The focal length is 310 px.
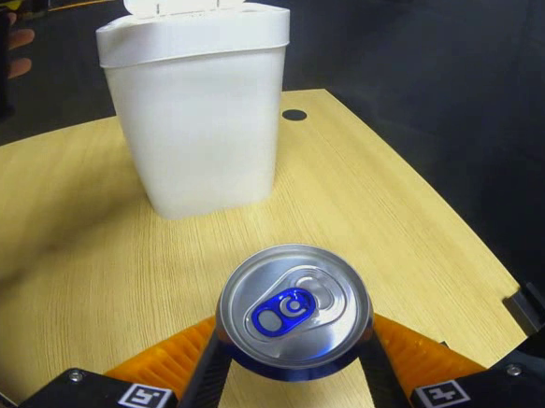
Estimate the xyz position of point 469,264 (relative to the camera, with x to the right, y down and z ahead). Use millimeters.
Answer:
(241, 89, 303)

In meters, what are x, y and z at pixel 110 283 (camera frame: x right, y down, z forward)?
(-0.177, 0.099, 0.281)

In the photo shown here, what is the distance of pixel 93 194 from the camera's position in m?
0.39

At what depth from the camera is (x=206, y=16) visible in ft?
0.60

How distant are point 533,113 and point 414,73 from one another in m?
0.32

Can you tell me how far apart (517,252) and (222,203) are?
819 mm

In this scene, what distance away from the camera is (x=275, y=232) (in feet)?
1.11

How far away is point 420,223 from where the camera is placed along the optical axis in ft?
1.17

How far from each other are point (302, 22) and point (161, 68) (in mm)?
456

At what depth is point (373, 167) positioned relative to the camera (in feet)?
1.47

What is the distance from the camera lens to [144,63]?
0.20 metres

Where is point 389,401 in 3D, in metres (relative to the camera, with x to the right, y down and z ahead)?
(0.036, 0.074, 0.071)

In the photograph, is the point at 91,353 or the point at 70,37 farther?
the point at 70,37

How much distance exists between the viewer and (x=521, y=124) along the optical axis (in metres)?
0.50

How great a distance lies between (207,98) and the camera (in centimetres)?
24.6

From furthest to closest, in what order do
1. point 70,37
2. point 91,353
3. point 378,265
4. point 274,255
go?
1. point 70,37
2. point 378,265
3. point 91,353
4. point 274,255

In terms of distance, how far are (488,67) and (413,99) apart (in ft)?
0.75

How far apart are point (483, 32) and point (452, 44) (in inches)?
3.70

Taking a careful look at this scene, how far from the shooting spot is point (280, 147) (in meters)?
0.48

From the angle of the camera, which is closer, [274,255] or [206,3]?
[274,255]

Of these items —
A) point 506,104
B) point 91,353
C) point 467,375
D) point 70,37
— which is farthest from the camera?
point 506,104

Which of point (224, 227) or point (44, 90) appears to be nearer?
point (224, 227)

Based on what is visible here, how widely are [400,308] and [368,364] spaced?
19.1 centimetres
